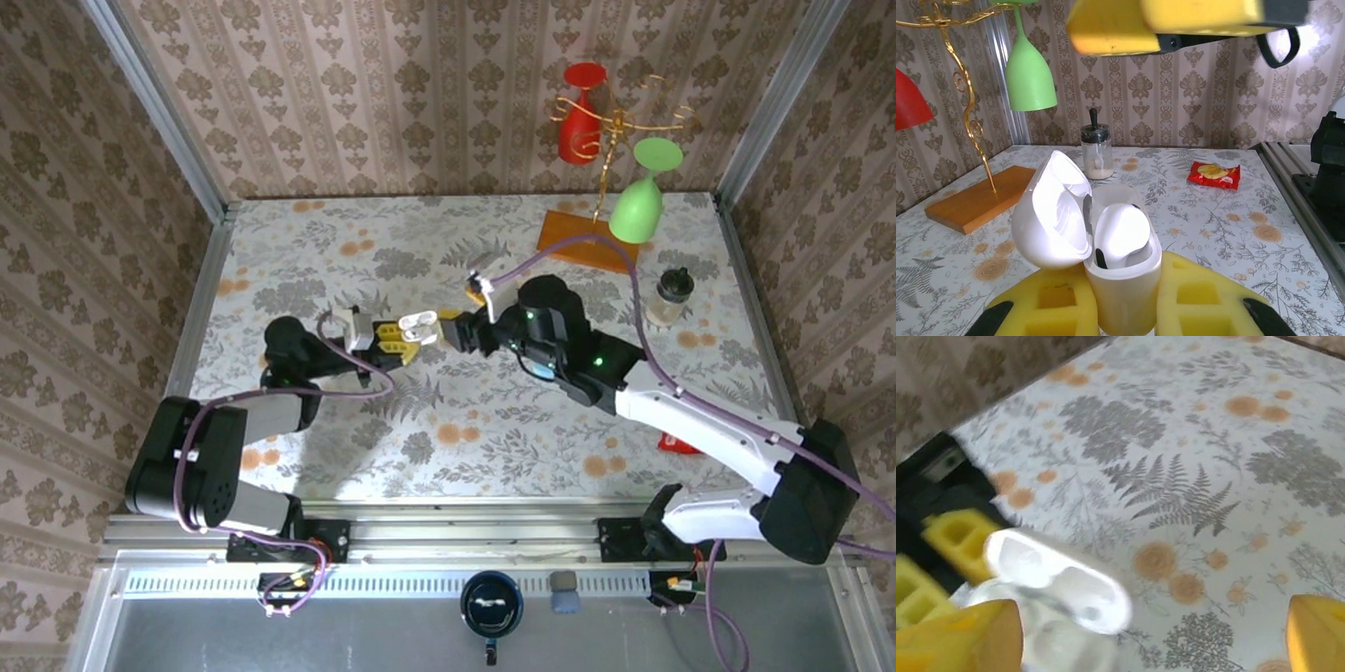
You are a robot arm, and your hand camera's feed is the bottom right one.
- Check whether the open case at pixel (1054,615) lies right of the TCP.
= No.
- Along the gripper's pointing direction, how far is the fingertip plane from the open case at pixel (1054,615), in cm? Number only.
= 5
